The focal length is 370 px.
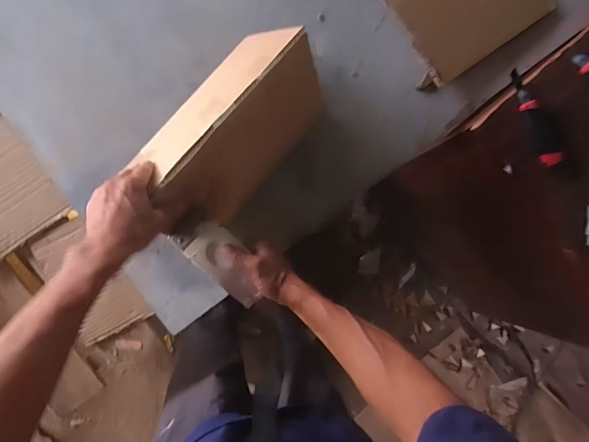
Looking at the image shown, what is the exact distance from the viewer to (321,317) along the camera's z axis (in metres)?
0.473

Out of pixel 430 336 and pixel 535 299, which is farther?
pixel 430 336

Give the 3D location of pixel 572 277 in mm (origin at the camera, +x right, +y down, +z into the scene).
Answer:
(620, 126, 814)

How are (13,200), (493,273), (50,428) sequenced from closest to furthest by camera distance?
(13,200) → (493,273) → (50,428)

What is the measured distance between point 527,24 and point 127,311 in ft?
3.174

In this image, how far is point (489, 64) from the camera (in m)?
0.754

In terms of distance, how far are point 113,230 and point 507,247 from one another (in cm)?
98.8

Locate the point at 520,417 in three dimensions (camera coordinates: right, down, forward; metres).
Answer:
(0.941, 0.816, 1.524)

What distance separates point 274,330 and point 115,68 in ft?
3.249

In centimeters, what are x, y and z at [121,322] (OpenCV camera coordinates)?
(-30.3, 17.7, 64.5)

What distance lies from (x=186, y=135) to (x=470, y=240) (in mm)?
998

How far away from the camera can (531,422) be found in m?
1.520

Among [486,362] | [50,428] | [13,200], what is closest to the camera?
[13,200]

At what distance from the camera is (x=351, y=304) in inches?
58.79

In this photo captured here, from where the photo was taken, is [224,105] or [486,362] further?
[486,362]

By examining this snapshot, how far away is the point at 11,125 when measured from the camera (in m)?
0.620

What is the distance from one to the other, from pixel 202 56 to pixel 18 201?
404mm

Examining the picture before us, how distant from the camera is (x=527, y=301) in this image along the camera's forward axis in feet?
3.534

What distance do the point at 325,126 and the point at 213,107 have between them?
0.857 ft

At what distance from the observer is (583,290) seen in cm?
80.4

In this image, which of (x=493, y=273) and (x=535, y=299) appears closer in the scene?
(x=535, y=299)

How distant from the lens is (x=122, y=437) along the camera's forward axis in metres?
1.338

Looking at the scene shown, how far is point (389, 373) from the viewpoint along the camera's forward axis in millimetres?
403
